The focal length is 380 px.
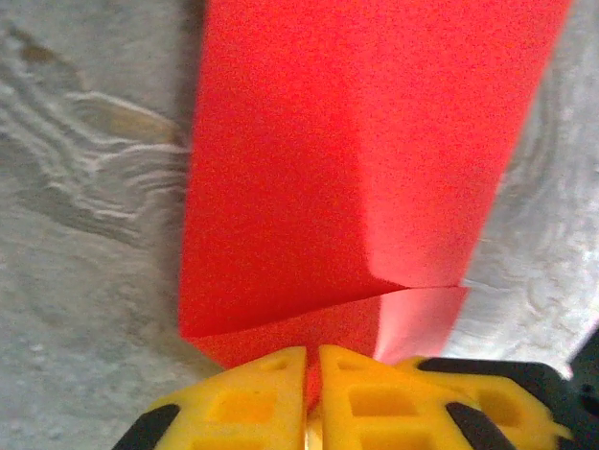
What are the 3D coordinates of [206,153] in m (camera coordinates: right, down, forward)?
(-0.016, -0.012, 0.065)

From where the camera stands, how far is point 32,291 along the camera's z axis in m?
0.059

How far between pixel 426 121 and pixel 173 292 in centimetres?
7.0

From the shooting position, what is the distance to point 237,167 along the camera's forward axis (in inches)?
2.69

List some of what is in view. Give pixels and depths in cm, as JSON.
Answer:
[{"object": "creased red paper", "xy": [359, 157], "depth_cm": 8.4}]

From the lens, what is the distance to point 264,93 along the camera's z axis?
0.215ft

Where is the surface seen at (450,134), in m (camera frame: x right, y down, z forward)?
(0.040, -0.024, 0.098)

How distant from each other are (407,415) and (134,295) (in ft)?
0.172

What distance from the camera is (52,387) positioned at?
6.6 centimetres

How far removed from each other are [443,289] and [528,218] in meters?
0.057

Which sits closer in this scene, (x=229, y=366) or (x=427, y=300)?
(x=229, y=366)

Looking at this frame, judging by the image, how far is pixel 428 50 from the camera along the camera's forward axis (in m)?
0.084

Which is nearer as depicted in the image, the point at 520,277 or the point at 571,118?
the point at 571,118

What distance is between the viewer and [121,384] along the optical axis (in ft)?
0.243

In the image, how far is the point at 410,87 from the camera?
0.277ft

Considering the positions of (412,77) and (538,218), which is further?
(538,218)

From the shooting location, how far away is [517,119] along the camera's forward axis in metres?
0.113
